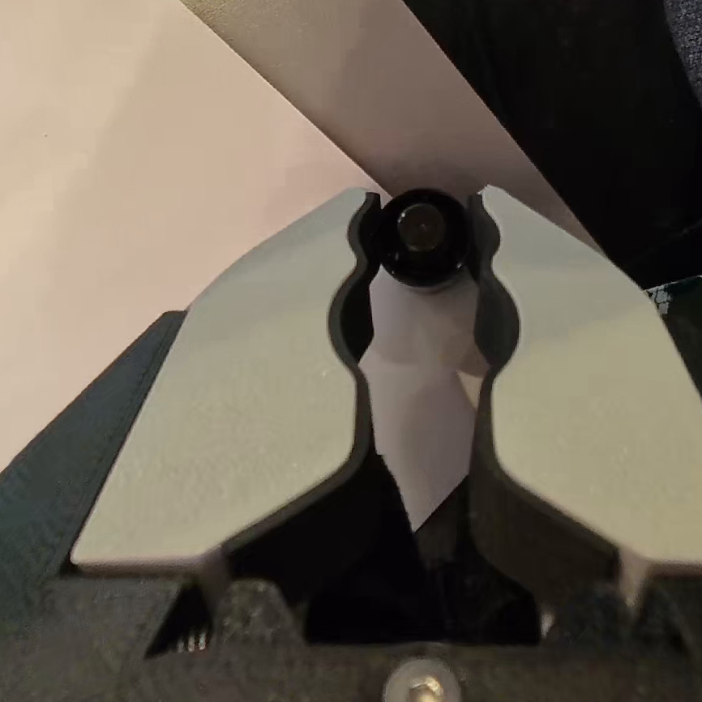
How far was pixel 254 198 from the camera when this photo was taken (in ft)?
0.492

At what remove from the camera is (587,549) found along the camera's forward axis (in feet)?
0.216

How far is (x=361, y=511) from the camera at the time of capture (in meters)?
0.076

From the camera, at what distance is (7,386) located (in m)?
0.160

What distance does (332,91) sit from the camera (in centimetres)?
14.7

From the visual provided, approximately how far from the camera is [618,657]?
54mm

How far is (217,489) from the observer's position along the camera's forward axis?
0.074 m

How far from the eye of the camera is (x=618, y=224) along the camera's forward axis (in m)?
0.235
